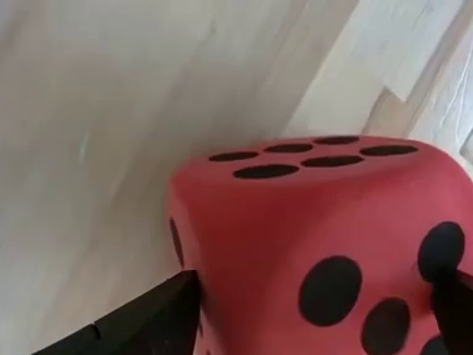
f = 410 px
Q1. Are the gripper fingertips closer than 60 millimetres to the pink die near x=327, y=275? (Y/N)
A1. Y

